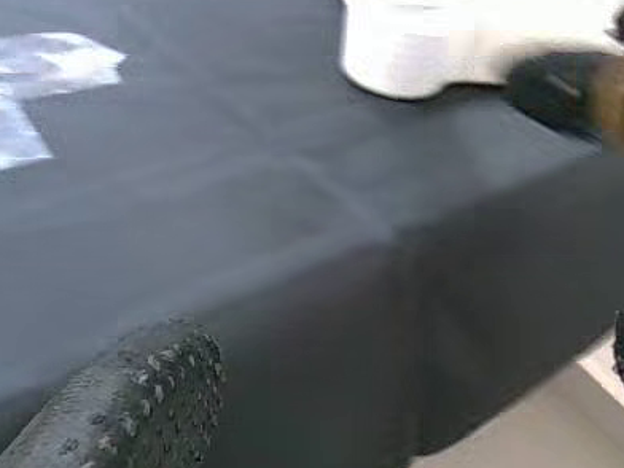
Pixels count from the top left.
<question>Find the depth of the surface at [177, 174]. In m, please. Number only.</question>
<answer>0.241</answer>
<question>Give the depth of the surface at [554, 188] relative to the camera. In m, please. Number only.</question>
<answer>0.272</answer>
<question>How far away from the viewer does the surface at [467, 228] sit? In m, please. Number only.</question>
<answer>0.243</answer>
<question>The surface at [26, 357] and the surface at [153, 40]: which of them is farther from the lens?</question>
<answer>surface at [153, 40]</answer>
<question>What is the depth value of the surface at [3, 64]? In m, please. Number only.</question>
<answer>0.282</answer>
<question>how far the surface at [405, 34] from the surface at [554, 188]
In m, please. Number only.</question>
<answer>0.093</answer>
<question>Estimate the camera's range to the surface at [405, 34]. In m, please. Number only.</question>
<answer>0.287</answer>
